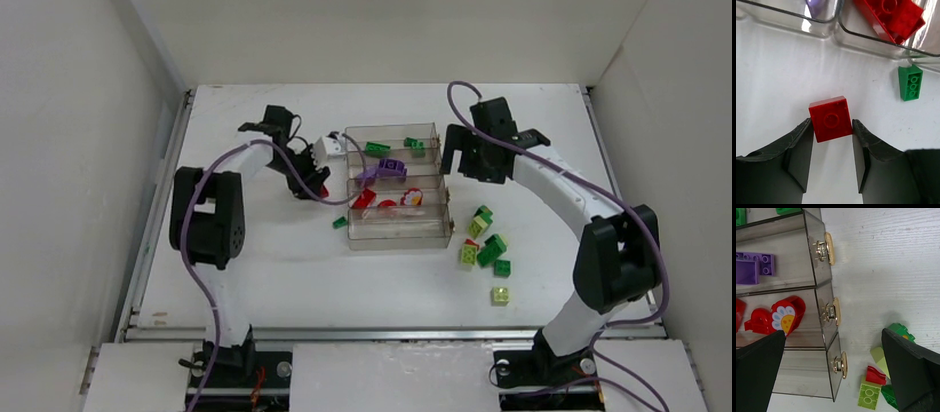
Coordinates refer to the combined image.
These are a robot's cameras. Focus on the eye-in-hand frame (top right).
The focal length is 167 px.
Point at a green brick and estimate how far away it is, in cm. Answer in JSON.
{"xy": [911, 83], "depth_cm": 16.4}
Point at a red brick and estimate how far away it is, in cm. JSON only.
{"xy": [830, 118], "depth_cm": 13.7}
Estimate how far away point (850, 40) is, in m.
0.163
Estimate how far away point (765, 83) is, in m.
0.166
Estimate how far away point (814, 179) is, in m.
0.194
